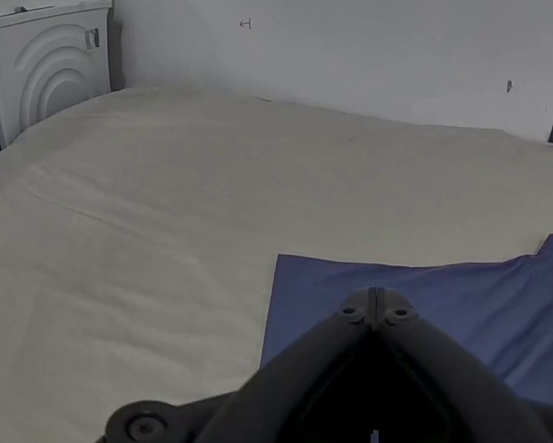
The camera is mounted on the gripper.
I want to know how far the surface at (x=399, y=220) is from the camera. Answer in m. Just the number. 0.565
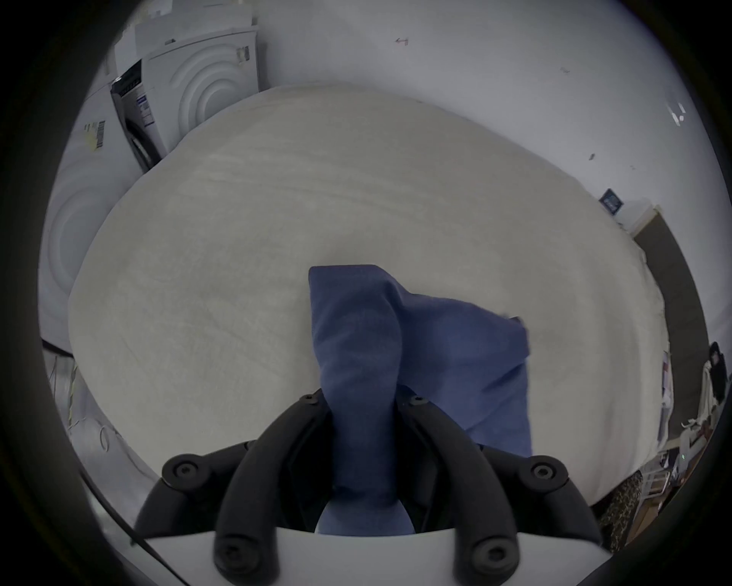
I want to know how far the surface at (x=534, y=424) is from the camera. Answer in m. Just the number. 0.165
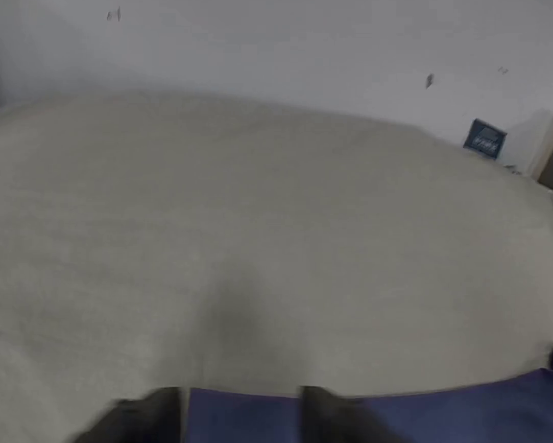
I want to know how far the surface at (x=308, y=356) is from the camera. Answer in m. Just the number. 0.212
